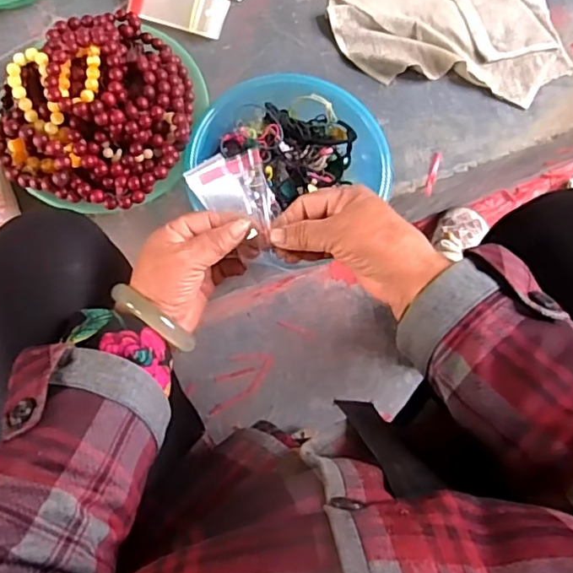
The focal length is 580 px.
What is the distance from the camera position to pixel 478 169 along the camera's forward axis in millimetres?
750

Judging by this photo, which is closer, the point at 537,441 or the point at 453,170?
the point at 537,441

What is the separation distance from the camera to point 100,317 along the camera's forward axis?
1.339 feet

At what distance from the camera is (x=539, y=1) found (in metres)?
0.780

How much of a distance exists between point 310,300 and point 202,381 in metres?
0.197

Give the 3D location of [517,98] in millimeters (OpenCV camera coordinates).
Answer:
(298, -248, 753)

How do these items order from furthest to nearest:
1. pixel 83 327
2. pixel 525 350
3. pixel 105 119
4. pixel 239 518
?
pixel 105 119 → pixel 83 327 → pixel 525 350 → pixel 239 518

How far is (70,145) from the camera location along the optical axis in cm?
58.4

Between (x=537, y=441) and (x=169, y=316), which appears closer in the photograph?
(x=537, y=441)

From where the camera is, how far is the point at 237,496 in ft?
1.202

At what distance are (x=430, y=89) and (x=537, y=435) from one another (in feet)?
1.735

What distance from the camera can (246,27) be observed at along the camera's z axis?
0.753 metres

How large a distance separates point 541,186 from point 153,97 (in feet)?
2.104

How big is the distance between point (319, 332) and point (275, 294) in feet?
0.282

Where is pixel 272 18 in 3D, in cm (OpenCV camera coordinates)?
(-2.1, -36.7, 75.6)

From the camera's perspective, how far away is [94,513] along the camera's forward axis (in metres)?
0.348

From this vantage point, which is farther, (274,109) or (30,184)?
(274,109)

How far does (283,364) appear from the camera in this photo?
0.867 m

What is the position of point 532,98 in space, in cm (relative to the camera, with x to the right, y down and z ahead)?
(31.8, -24.9, 75.8)

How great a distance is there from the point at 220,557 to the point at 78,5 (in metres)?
0.744

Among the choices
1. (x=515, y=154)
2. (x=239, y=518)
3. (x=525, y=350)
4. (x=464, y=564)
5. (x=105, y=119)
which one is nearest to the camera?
(x=464, y=564)

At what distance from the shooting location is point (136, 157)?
607 millimetres
